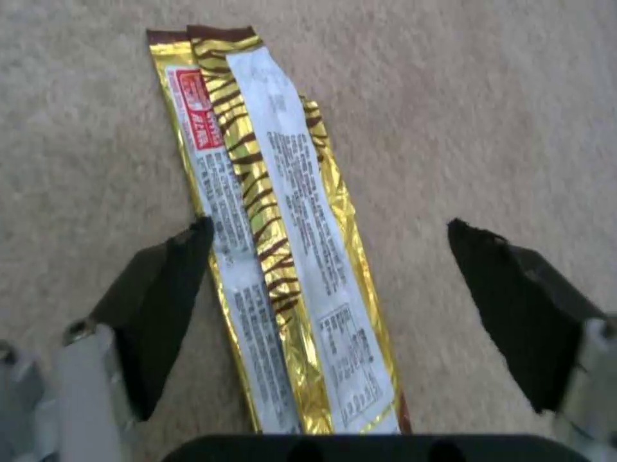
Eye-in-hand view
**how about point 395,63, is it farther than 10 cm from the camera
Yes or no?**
yes

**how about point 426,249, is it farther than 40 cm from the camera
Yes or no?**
no

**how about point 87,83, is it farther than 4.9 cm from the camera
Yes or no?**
yes

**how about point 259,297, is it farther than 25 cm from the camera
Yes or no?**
no

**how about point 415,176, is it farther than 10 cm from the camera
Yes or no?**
yes

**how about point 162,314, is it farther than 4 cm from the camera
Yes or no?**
yes

